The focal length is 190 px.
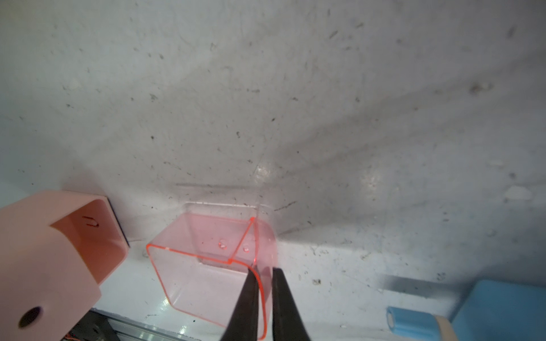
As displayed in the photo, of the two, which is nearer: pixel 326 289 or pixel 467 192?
pixel 467 192

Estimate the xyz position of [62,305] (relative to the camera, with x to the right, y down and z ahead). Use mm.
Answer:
(-109, 67, 102)

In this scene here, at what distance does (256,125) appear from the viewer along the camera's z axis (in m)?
0.085

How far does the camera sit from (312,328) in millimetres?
138

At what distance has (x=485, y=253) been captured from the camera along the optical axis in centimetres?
8.4

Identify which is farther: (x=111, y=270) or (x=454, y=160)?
(x=111, y=270)

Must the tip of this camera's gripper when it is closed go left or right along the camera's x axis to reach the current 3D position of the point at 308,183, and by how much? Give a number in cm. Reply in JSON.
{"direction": "right", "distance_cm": 1.9}

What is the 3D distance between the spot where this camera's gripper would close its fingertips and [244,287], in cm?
1.9

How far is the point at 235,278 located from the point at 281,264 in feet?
0.128

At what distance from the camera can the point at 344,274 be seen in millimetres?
110

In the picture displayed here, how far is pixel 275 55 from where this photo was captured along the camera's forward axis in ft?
0.236

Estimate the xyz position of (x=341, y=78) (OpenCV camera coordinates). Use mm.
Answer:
(28, -31, 70)

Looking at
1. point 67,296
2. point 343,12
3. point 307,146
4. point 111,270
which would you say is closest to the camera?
point 343,12

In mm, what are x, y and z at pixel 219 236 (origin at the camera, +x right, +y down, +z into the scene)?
(-27, 35, 110)

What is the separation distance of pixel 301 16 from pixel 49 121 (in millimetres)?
152

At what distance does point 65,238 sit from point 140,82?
0.087 m

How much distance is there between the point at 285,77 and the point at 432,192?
2.92 inches

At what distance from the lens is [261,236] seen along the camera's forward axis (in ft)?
0.360

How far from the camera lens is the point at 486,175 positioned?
71 mm

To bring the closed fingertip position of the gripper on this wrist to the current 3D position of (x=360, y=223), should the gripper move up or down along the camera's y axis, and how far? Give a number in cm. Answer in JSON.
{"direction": "up", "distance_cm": 2.7}

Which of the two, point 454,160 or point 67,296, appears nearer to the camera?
point 454,160

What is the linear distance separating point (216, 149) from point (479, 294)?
0.446 ft

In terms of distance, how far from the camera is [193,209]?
4.59 inches

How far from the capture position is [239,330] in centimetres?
6.1

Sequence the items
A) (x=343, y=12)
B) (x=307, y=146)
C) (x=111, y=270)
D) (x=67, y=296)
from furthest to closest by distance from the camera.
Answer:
(x=111, y=270) → (x=67, y=296) → (x=307, y=146) → (x=343, y=12)

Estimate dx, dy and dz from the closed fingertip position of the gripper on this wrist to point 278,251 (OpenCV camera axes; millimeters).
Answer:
(7, -6, 19)
